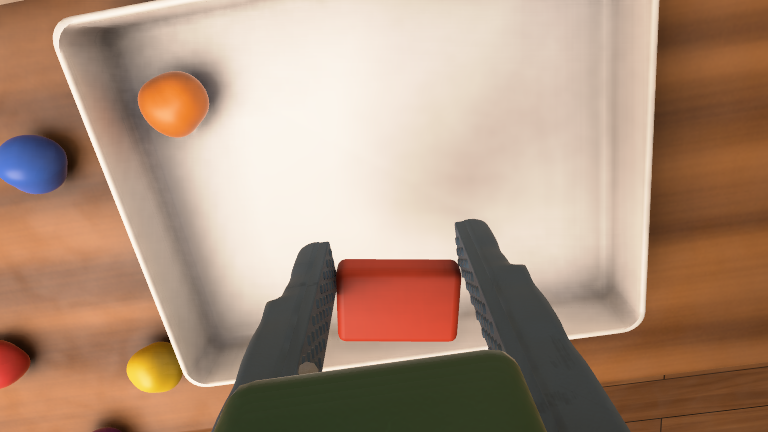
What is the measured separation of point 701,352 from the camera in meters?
0.259

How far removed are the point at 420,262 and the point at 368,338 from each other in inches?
1.33

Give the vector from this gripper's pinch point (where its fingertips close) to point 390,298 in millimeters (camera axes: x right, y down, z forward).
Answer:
(-2, 16, -6)

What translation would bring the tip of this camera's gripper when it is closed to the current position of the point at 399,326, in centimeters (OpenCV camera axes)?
(0.2, 2.7, -0.2)

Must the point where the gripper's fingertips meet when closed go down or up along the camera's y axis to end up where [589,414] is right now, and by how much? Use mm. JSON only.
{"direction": "down", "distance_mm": 20}

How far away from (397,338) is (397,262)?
0.028m

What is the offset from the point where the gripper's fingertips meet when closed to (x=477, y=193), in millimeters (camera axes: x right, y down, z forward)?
(41, -24, 55)

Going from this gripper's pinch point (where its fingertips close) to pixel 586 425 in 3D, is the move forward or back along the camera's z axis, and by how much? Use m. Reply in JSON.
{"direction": "back", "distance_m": 0.093}

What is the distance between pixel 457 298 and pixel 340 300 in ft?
0.135

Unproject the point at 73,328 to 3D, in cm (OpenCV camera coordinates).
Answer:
(-17.2, 6.2, 25.6)

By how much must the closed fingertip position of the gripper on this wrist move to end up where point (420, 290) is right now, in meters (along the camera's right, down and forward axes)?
(0.009, 0.013, -0.008)

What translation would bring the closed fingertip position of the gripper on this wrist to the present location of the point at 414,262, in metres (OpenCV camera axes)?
(0.007, 0.003, -0.003)

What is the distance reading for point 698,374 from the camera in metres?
1.174

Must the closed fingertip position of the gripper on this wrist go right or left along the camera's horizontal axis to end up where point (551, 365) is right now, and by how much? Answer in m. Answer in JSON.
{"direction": "right", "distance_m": 0.028}

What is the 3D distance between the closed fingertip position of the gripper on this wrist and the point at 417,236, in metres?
0.065

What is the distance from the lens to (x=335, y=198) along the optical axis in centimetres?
22.5

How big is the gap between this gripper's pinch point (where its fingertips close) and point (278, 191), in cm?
8.2

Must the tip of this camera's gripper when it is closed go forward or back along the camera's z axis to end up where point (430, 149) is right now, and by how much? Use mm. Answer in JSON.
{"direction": "forward", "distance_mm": 48}

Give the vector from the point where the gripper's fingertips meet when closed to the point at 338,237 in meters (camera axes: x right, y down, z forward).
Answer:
(-0.027, -0.002, 0.064)

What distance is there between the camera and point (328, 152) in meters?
0.216
